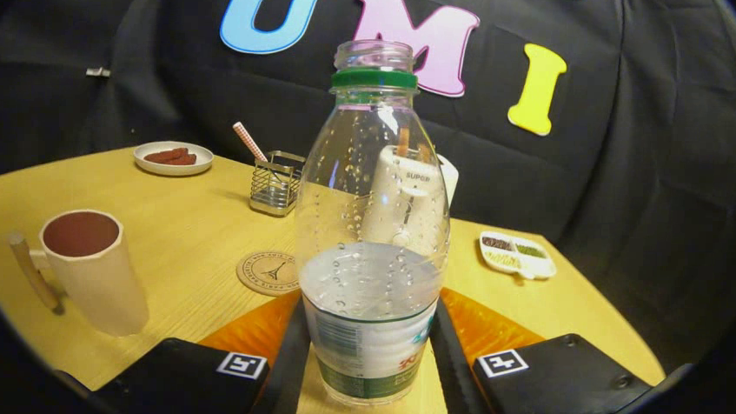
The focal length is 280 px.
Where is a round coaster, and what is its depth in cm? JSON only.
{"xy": [266, 269], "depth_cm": 29.1}
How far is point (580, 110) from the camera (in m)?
0.689
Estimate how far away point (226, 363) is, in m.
0.060
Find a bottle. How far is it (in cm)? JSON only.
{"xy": [374, 208], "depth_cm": 9.0}
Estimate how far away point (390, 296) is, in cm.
9.2
